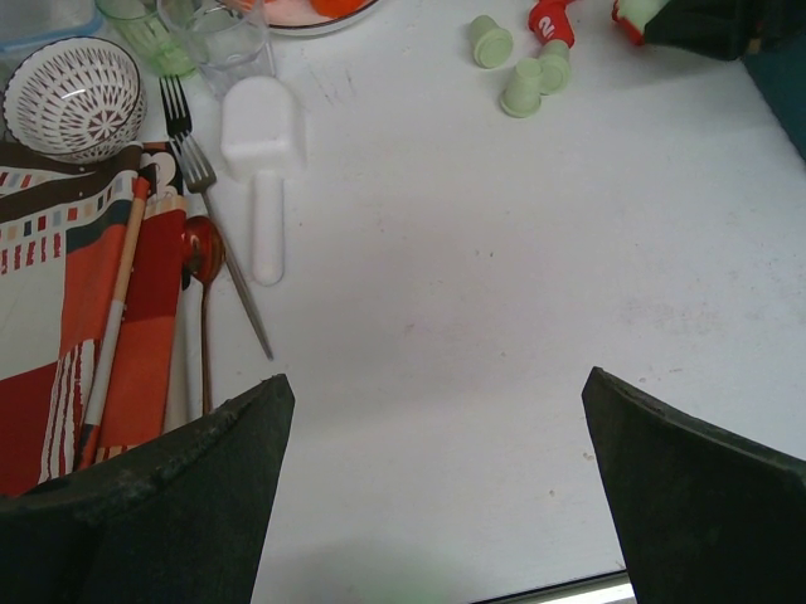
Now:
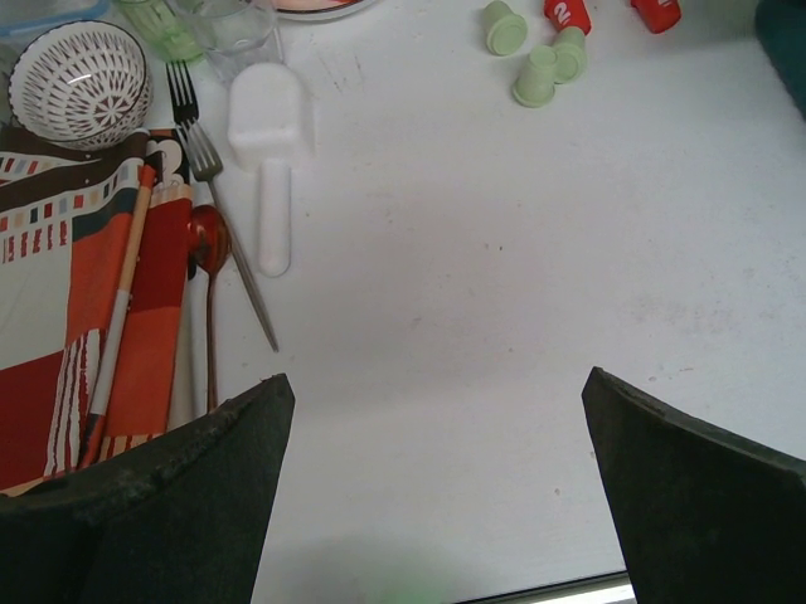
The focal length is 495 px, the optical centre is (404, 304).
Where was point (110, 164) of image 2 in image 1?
[104, 176]
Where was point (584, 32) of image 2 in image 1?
[568, 45]
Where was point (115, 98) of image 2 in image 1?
[109, 112]
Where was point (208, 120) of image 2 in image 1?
[201, 132]
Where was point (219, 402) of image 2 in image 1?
[216, 406]
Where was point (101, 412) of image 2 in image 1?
[96, 422]
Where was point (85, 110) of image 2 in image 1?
[78, 124]
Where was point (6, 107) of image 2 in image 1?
[0, 122]
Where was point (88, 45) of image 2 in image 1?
[83, 61]
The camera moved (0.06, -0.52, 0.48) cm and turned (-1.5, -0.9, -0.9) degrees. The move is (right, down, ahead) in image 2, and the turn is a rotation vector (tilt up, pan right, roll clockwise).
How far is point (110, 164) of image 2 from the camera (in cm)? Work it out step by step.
Same point in image 1: (104, 176)
Lens distortion: small
With the camera's turn undone = (104, 176) rotated by (1.5, 0.9, 0.9) degrees = (115, 159)
Parallax in x = 115 - 110 = 5 px, too small to triangulate
Depth by eye: about 41.3 cm
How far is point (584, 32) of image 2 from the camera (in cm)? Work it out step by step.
Same point in image 1: (568, 45)
Lens distortion: small
With the camera's turn undone = (568, 45) rotated by (1.5, 0.9, 0.9) degrees = (583, 30)
Parallax in y = 30 - 32 = -2 px, too small to triangulate
Depth by eye: about 43.9 cm
